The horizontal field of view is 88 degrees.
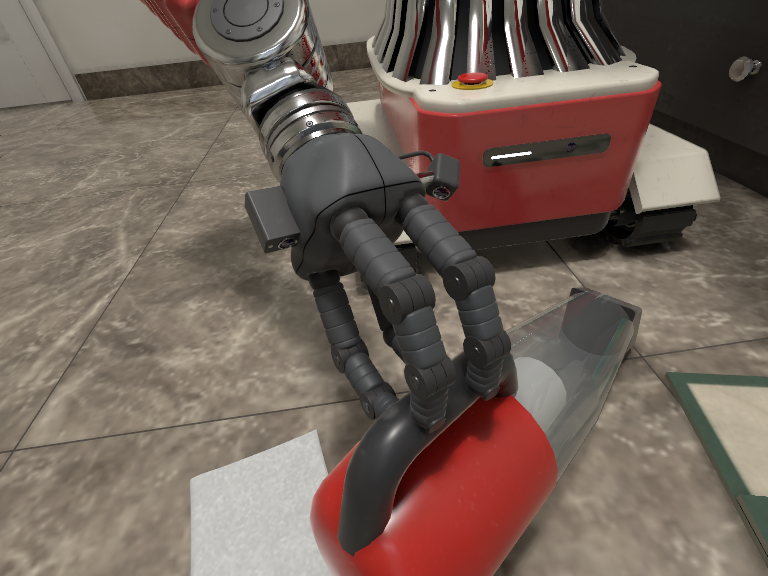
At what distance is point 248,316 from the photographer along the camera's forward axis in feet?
1.77

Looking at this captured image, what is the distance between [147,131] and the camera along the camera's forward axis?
1294 millimetres

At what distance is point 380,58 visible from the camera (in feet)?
1.89

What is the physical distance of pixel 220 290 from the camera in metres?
0.59

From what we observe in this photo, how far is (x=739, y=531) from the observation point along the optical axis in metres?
0.30

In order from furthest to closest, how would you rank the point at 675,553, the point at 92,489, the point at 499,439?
the point at 92,489, the point at 675,553, the point at 499,439

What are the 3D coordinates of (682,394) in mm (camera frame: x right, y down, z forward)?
(290, 103, 386)

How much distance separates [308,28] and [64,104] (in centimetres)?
213.1

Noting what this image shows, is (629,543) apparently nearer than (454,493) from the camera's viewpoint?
No

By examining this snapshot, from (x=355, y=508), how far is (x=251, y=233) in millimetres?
615

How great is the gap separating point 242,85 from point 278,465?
0.32m

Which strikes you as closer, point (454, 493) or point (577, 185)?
point (454, 493)

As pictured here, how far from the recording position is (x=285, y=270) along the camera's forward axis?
617 mm

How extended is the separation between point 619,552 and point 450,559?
0.628 ft

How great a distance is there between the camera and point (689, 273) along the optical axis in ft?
1.75

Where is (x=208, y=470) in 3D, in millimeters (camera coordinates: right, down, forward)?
(-165, 171, 373)

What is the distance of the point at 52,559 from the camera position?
0.33 metres

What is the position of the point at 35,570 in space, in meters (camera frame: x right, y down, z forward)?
(-0.280, 0.227, 0.320)

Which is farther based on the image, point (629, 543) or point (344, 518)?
point (629, 543)

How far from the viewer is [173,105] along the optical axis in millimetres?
1551

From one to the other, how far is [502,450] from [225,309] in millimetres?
443

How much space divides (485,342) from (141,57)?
83.28 inches

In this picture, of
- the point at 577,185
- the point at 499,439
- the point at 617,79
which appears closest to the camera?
the point at 499,439
